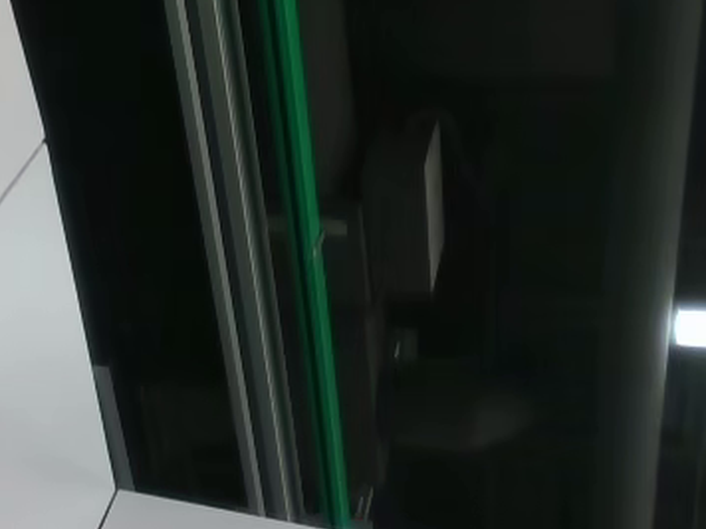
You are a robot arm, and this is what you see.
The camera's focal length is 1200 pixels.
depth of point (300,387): 2.32 m
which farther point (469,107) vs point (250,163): point (469,107)
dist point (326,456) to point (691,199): 0.91 m
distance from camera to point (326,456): 2.41 m
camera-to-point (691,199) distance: 2.51 m
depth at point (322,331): 2.26 m
